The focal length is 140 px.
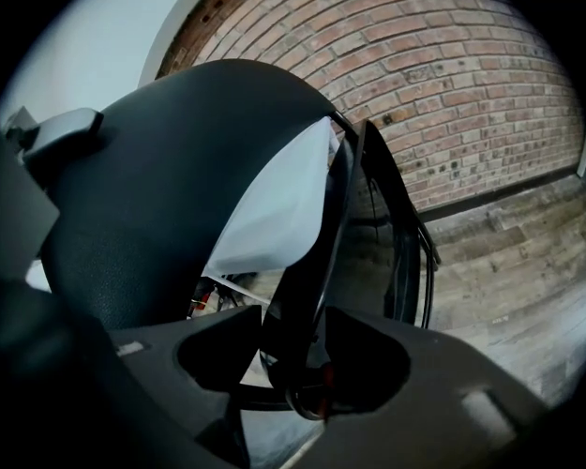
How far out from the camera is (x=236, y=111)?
0.128m

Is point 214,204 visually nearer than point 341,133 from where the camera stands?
Yes

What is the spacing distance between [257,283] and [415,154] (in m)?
1.405

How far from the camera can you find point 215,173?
0.111m

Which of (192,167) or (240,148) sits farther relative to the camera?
(240,148)

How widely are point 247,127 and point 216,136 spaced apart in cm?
4.2

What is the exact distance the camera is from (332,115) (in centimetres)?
22.6

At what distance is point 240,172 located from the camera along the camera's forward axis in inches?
4.98

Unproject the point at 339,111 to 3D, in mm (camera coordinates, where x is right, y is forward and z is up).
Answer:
(166, 401, 440)

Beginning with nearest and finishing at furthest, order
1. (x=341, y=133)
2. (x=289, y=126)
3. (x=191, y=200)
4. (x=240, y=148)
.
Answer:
(x=191, y=200) → (x=240, y=148) → (x=289, y=126) → (x=341, y=133)

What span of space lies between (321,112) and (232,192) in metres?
0.228

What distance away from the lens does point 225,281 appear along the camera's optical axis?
0.722 meters

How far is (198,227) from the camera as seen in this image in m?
0.098

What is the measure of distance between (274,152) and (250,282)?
4.372ft

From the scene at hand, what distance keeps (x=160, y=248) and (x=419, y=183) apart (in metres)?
0.847

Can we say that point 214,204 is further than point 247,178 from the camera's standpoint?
No

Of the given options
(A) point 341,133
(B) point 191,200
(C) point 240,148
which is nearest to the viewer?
(B) point 191,200

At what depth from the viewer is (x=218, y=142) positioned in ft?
0.377

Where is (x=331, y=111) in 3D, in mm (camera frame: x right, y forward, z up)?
(74, 221, 240)

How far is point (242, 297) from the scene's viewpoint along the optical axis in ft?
4.083

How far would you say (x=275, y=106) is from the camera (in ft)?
0.526

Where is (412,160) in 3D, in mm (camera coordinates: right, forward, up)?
(498, 454, 311)

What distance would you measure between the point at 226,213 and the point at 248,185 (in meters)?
0.037
